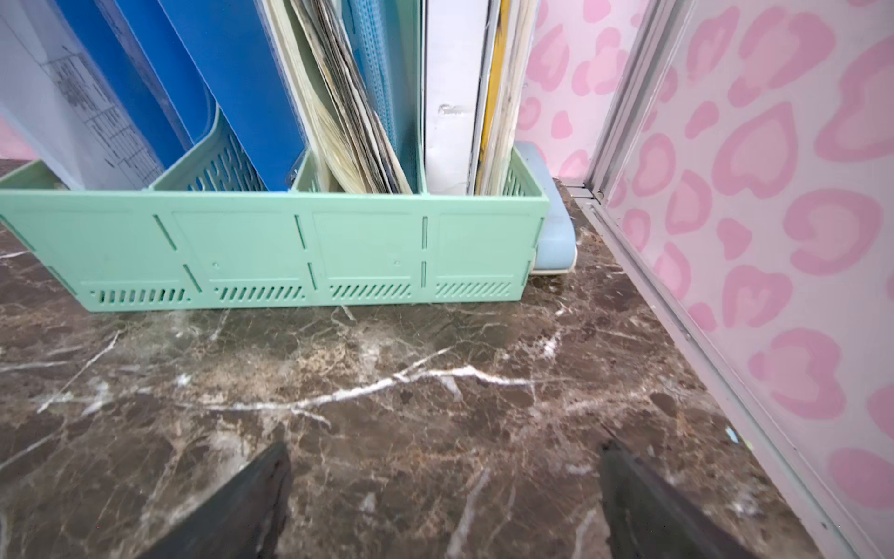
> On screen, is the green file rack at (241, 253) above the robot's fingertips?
Yes.
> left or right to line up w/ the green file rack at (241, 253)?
Left.
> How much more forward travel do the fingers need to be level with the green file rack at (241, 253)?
132 millimeters.
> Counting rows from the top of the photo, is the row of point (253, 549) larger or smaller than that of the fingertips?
Larger.
